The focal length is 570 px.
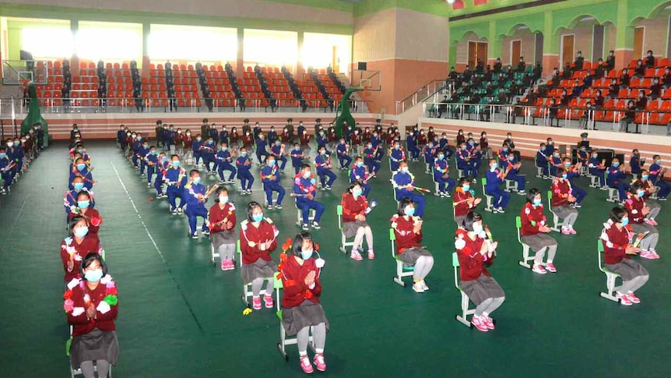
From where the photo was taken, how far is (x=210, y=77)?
37.4 meters

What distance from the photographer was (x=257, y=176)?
68.7ft

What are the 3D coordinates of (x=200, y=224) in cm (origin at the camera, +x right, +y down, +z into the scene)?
(-316, 84, 1325)

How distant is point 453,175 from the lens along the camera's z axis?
21312mm

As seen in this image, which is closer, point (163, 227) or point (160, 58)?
point (163, 227)

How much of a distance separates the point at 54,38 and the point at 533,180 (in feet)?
100

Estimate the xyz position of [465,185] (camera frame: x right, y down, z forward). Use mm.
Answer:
(2765, -66, 12070)

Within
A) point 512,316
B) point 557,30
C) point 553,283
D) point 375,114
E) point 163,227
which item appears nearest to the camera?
point 512,316

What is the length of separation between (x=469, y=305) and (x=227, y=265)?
13.7 ft

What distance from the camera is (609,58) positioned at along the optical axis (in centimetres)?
2808

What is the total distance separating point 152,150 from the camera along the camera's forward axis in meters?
17.8

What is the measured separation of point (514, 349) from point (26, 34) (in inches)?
1456

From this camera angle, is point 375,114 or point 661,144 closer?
point 661,144

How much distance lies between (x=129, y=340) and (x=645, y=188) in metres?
10.3

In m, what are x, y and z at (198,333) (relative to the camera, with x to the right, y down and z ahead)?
(-1.77, 1.87, 7.30)

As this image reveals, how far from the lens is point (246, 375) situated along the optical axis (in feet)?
20.5

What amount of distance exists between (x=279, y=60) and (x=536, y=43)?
18.1m

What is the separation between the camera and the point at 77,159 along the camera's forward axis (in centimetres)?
1350

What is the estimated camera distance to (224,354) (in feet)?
22.1

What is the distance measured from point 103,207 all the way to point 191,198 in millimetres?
4561

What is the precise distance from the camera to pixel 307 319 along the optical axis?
640cm

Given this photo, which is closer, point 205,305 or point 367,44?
point 205,305

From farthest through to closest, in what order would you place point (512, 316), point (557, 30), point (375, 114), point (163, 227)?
point (375, 114), point (557, 30), point (163, 227), point (512, 316)
